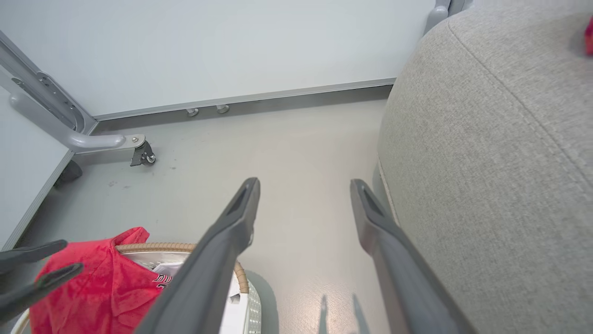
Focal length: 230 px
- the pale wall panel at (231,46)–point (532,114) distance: 541 millimeters
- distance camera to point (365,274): 397 millimeters
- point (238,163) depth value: 589 millimeters
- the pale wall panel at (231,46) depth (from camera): 520 millimeters
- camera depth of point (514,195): 143 millimeters
